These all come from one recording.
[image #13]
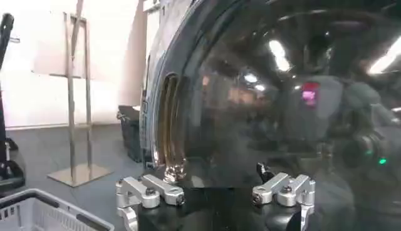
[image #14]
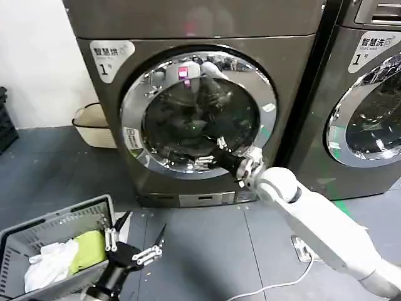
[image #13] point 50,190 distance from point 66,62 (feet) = 2.6
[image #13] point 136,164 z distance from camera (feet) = 5.6
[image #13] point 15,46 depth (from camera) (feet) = 7.6
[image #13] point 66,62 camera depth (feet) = 4.2
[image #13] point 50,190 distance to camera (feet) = 3.9
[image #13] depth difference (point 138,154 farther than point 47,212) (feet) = 3.4
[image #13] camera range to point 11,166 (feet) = 2.9
